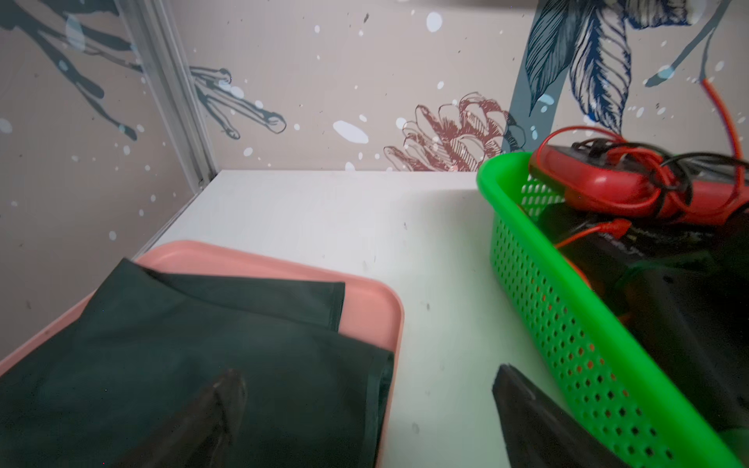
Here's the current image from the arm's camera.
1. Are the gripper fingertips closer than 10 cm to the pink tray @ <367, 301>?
no
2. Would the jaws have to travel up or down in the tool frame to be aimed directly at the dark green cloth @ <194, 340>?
It's down.
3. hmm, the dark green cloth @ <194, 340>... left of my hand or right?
Easy: left.
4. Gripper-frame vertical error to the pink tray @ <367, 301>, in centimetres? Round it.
Go 7 cm down.
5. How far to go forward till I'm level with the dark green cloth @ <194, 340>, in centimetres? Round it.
About 7 cm, forward only.
